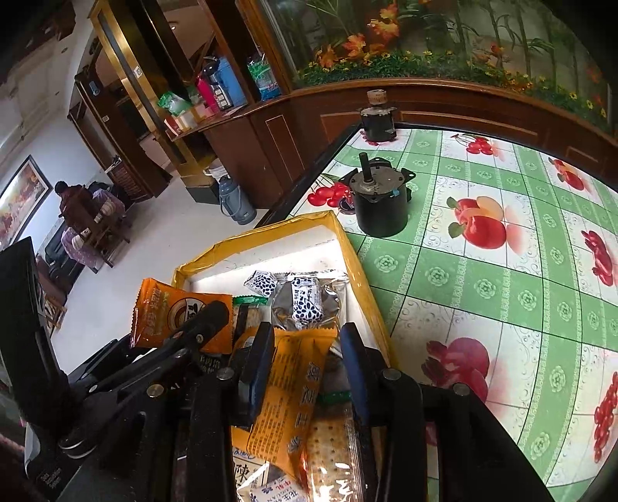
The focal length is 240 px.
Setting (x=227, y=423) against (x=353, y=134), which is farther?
(x=353, y=134)

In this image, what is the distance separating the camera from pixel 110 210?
215.0 centimetres

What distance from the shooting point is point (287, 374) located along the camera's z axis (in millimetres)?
130

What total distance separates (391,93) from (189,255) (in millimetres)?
1701

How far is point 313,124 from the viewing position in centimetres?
111.0

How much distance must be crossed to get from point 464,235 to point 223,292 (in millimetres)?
264

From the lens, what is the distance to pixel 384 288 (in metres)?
0.206

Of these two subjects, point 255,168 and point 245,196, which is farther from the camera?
point 245,196

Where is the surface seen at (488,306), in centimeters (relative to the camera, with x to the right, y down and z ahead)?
(15.9, 3.5, 15.9)

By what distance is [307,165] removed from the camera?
1.360 m

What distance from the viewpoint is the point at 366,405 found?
67 mm

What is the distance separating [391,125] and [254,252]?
32.5 cm

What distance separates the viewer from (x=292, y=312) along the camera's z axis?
182 millimetres

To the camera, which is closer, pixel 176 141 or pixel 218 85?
pixel 218 85

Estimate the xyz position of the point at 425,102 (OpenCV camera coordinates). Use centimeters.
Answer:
(51.8, -70.9, 74.5)

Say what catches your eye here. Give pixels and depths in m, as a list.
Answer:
- orange packet (170, 313): 0.170 m
- yellow-rimmed white box (359, 267): 0.175 m
- green fruit-print tablecloth (483, 301): 0.163 m
- yellow-orange packet (290, 386): 0.123 m

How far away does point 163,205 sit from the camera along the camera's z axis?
2589 mm

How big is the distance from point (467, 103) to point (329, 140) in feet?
2.474
